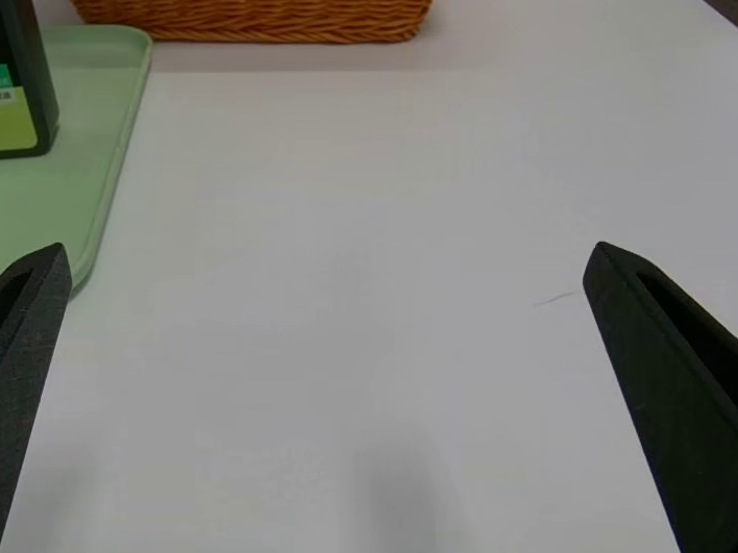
* **point (403,111) distance from lens:** 394mm
* **point (433,326) distance from lens:** 266mm
* **point (267,264) distance from lens:** 285mm
